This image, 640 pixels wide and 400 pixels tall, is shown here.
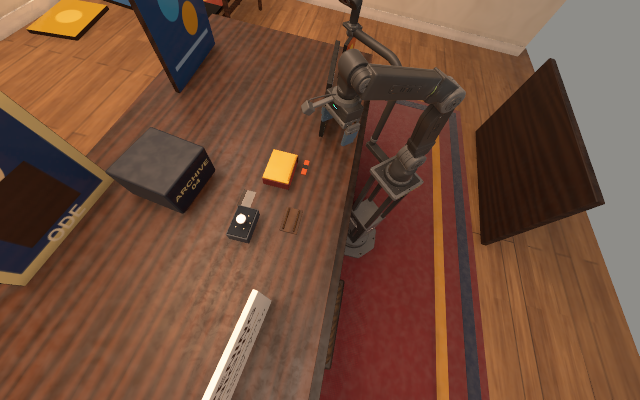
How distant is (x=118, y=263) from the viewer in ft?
2.90

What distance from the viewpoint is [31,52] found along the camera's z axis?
7.775 ft

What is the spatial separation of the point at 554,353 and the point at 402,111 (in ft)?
8.03

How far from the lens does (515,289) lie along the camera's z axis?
183.4 cm

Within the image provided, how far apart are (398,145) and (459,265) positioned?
1.25 meters

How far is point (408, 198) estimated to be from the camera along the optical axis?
207.8 cm

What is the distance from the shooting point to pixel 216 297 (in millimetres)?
872

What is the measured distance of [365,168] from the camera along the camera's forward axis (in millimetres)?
2173

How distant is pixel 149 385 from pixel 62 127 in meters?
2.48

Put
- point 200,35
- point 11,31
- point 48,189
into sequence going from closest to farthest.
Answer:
point 48,189 → point 200,35 → point 11,31

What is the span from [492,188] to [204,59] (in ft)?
8.21

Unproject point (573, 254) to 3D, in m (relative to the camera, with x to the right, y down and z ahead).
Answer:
(2.277, 0.490, 2.042)

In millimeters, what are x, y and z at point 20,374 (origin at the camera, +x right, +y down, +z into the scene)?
(-941, 548, 714)

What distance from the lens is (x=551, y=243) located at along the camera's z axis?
206.6 centimetres

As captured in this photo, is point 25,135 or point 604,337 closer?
point 25,135

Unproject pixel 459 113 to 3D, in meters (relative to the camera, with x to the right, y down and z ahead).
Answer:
(1.655, -1.026, 2.696)

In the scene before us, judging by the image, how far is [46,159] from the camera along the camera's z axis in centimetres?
76.8

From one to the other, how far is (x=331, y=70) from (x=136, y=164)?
35.44 inches

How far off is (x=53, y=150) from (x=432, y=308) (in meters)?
2.18

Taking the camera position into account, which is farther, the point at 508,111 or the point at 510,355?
the point at 508,111

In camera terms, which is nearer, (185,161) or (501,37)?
(185,161)

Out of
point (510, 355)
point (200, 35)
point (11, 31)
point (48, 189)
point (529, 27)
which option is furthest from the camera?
point (529, 27)

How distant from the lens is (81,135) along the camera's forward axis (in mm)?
2002
